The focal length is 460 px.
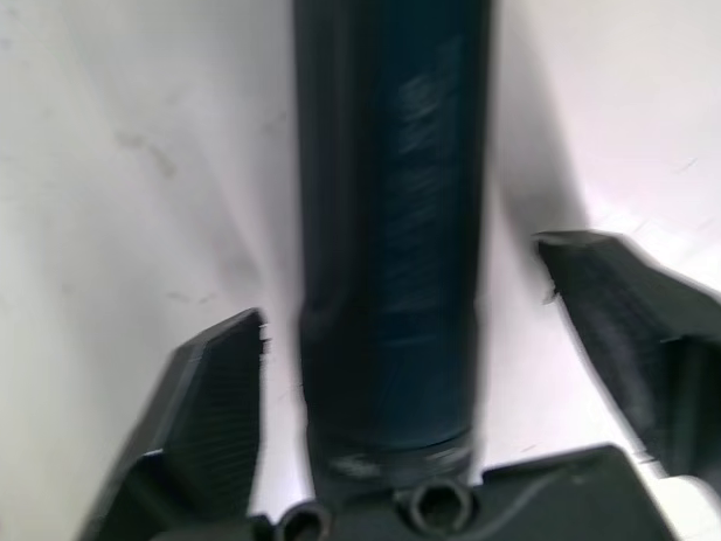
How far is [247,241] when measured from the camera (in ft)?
0.36

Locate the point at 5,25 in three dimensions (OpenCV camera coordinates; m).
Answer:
(-0.079, -0.055, 0.100)

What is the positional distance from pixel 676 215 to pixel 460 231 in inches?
2.33

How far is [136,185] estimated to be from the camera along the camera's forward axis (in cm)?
10.7

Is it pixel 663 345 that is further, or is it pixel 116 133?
pixel 116 133

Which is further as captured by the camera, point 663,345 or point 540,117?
point 540,117

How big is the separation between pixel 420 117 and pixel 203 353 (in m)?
0.05

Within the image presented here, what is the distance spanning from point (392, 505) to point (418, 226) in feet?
0.13

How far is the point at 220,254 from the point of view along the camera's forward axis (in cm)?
11.0

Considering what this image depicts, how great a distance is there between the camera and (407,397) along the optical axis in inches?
3.30

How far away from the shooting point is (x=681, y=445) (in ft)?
0.21

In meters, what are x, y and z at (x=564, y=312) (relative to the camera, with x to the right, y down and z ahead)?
(0.042, 0.009, 0.093)

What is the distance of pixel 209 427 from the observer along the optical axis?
74 millimetres

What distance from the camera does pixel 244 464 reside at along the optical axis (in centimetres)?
8.2

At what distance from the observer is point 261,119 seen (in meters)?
0.10

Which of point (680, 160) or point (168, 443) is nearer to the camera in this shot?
point (168, 443)

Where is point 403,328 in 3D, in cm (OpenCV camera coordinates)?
(0.7, 1.0, 7.8)

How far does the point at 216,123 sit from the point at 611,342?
0.292ft

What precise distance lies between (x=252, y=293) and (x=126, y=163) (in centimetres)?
4.2

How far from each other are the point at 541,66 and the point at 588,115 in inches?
0.56

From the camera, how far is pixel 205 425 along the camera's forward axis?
0.07 meters
